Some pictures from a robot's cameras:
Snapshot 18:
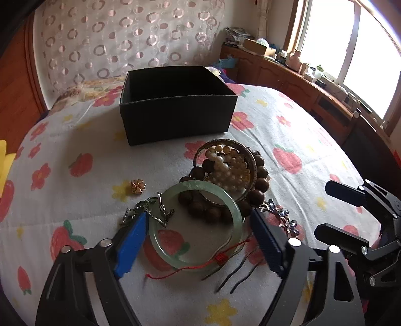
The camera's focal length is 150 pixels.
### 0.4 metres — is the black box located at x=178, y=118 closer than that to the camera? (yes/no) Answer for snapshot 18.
Yes.

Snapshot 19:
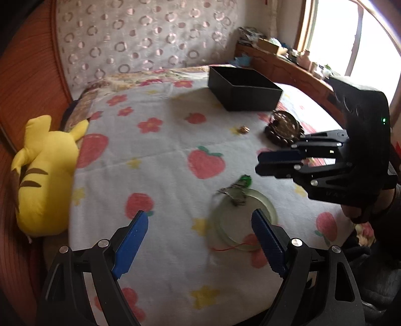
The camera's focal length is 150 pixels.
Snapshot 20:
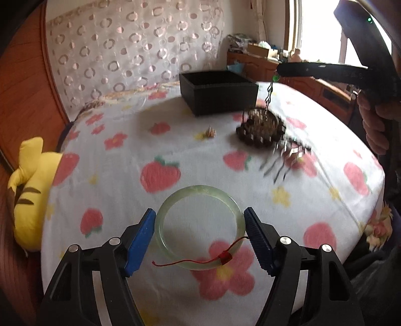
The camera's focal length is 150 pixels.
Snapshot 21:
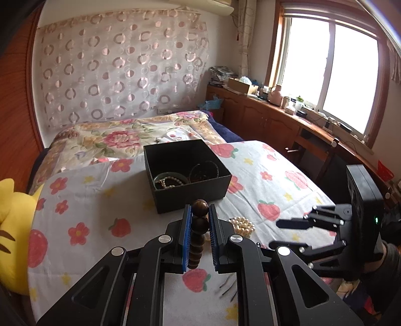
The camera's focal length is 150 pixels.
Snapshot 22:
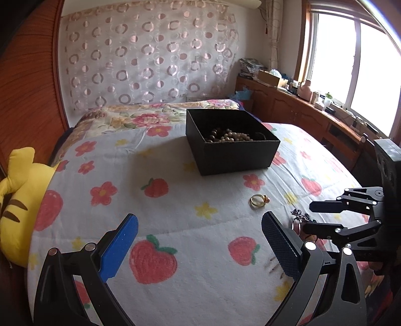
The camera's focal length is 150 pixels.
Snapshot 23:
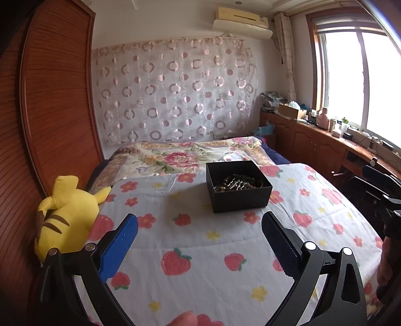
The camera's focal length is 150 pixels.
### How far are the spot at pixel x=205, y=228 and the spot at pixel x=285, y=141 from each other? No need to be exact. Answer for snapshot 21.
1.46 metres.

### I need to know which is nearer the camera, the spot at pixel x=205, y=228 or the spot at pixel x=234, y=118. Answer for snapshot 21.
The spot at pixel x=205, y=228.

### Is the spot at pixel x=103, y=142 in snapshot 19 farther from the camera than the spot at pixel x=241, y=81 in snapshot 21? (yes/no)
No.

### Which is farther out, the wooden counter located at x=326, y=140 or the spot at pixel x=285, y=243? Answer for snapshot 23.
The wooden counter located at x=326, y=140.

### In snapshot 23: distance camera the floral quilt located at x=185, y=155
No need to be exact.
1.25 metres.

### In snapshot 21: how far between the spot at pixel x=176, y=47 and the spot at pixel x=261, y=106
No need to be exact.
1.31 metres.

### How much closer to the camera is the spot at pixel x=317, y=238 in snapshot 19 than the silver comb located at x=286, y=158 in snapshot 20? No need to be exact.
0.05 metres.

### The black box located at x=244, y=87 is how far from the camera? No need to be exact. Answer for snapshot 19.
0.24 metres.

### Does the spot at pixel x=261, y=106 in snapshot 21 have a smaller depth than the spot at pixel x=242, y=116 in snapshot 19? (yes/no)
No.

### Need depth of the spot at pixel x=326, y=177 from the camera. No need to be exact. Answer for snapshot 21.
0.64 metres.

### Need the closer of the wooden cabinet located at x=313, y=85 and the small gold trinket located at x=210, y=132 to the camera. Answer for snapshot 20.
The small gold trinket.

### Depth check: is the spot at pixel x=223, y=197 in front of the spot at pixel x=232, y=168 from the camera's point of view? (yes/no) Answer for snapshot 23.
Yes.

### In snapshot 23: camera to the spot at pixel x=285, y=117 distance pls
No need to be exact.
1.65 metres.

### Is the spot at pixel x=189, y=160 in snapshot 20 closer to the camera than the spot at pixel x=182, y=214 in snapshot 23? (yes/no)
Yes.

